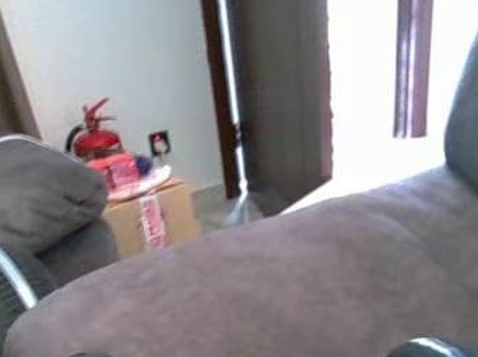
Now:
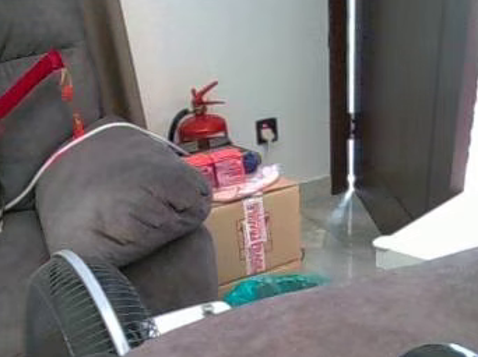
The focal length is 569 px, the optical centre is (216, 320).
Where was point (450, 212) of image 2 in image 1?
[323, 195]
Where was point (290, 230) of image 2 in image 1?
[185, 224]
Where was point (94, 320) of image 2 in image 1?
[6, 291]
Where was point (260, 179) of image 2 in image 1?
[153, 178]
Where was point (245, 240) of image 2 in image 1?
[145, 235]
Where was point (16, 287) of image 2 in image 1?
out of view
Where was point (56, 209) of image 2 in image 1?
out of view
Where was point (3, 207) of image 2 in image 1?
out of view
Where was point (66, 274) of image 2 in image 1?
out of view
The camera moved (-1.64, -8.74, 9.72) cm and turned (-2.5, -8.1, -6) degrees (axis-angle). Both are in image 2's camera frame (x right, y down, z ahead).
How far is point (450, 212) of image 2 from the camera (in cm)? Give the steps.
In image 1: (323, 195)
Lens distortion: small
Without the rotation = (323, 195) rotated by (2.5, 8.1, 6) degrees = (425, 180)
Disparity in y = 180 - 212 = -32 px
Pixels from centre = 180 - 320 = -140 px
Depth = (focal length * move down - pixels from centre * move ahead) / disparity = (569 * (-8.74) - (-140) * 9.72) / (-32) = (-4973.06 - (-1360.8)) / (-32) = -3612.26 / (-32) = 112.9 cm
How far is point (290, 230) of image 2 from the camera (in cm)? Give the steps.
In image 1: (185, 224)
Lens distortion: small
Without the rotation = (185, 224) rotated by (2.5, 8.1, 6) degrees = (277, 199)
Disparity in y = 199 - 230 = -31 px
Pixels from centre = 199 - 320 = -121 px
Depth = (focal length * move down - pixels from centre * move ahead) / disparity = (569 * (-8.74) - (-121) * 9.72) / (-31) = (-4973.06 - (-1176.12)) / (-31) = -3796.94 / (-31) = 122.5 cm
